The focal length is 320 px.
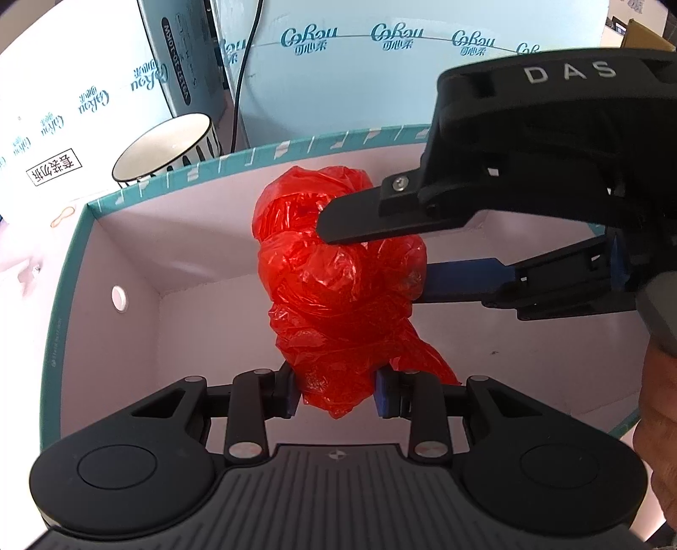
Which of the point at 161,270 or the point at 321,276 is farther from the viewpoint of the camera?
the point at 161,270

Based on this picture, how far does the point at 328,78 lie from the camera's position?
0.269m

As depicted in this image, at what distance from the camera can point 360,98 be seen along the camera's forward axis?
29.3 cm

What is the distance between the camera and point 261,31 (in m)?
0.214

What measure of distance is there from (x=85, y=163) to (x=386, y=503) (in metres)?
0.462

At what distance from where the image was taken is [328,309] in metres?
0.111

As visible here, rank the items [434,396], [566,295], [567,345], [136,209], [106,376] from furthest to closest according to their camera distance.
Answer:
[567,345] → [136,209] → [106,376] → [566,295] → [434,396]

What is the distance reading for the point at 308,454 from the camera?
5.9cm

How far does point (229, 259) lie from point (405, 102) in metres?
0.249

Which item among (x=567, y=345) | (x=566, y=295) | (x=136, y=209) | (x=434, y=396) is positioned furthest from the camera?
(x=567, y=345)

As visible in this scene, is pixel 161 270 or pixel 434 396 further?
pixel 161 270

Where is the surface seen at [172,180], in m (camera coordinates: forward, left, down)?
(0.160, 0.097, -0.061)

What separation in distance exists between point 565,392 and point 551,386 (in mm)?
15

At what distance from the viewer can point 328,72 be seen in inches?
10.31

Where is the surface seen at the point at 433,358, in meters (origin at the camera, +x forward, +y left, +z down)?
(0.133, -0.043, 0.033)

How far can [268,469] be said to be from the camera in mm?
54

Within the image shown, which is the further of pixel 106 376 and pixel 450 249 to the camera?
pixel 450 249

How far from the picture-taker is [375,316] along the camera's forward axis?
4.50 inches

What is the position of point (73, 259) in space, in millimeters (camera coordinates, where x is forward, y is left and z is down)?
(134, 151, -14)

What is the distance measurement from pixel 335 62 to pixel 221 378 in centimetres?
29.9

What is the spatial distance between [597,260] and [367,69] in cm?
27.7

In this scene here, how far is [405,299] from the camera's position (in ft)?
0.396
